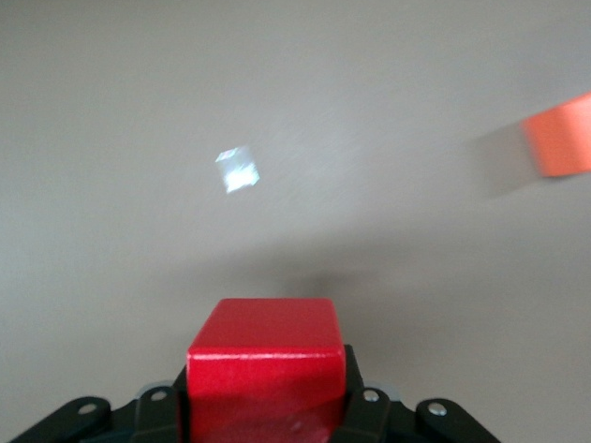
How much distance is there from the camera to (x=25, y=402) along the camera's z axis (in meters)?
0.303

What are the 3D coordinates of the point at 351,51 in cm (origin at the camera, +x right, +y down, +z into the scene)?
(4.4, -13.4, 28.5)

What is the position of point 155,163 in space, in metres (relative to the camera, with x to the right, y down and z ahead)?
(-0.112, -0.047, 0.292)

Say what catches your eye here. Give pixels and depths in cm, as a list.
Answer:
- orange block [561,137]: 25.1 cm
- red block [266,358]: 11.6 cm

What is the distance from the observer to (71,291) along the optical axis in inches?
11.74

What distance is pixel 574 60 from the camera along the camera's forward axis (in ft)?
0.918

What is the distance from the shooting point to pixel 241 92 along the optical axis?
28.8 cm

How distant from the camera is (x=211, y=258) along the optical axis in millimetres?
294

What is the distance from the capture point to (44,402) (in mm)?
302

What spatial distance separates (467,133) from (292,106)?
0.458 ft

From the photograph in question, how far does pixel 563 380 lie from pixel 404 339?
0.438 feet

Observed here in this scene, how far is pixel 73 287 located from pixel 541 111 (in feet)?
1.321

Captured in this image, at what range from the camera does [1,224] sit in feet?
0.977

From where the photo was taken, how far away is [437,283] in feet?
0.950

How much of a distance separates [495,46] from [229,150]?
223mm
